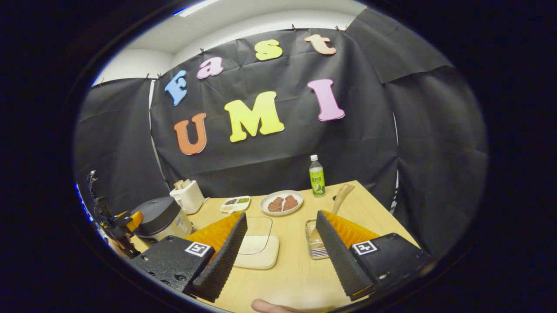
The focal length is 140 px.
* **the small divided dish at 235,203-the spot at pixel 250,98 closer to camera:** The small divided dish at 235,203
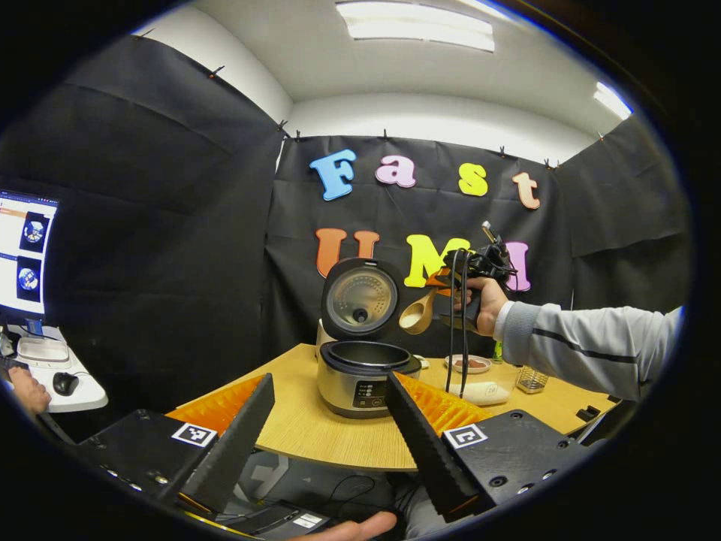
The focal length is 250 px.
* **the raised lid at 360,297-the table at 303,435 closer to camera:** The table
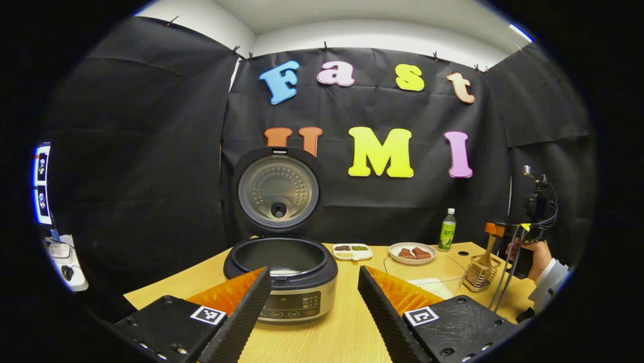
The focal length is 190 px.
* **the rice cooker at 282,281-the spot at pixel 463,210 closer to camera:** The rice cooker at 282,281
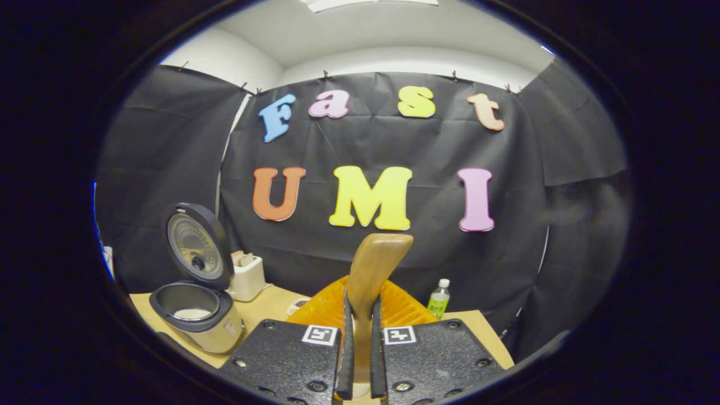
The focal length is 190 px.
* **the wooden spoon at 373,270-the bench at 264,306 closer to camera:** The wooden spoon
